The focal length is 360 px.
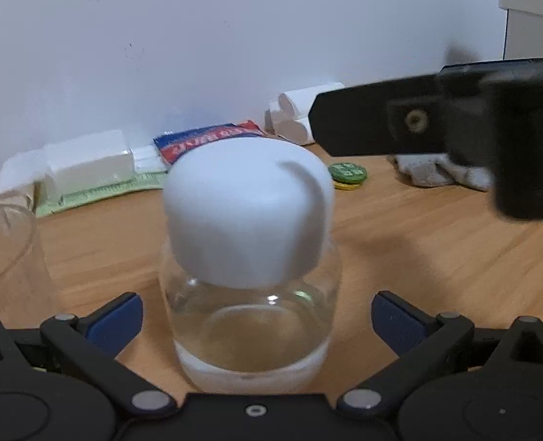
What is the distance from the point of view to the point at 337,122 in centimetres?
9.6

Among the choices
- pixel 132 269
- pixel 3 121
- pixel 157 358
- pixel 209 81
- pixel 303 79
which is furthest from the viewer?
pixel 303 79

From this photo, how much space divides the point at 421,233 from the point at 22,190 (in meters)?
0.356

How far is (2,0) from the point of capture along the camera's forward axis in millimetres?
254

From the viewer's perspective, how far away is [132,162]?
33.8cm

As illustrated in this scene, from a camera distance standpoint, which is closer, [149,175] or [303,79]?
[149,175]

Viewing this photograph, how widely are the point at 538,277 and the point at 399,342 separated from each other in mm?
205

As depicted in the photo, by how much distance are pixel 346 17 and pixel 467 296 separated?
43.4 centimetres

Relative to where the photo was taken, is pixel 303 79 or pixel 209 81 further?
pixel 303 79

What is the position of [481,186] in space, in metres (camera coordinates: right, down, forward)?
(0.230, -0.035, 0.349)

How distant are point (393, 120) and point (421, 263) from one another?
0.197 metres

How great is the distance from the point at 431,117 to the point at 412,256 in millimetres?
204

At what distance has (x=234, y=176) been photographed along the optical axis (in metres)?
0.119

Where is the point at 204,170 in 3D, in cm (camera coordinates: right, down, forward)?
(-2.3, -1.7, 12.2)

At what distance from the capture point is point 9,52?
0.948ft

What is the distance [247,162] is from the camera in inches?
4.96

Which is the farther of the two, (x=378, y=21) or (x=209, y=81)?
(x=378, y=21)

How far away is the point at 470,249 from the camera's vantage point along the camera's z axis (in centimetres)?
26.4

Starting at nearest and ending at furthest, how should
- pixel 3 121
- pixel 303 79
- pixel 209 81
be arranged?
pixel 3 121
pixel 209 81
pixel 303 79

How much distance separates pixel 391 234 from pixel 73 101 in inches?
14.31

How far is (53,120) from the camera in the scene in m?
0.353

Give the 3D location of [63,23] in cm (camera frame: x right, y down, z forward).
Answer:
(-22.8, -21.5, 30.6)

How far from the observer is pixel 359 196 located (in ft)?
1.108
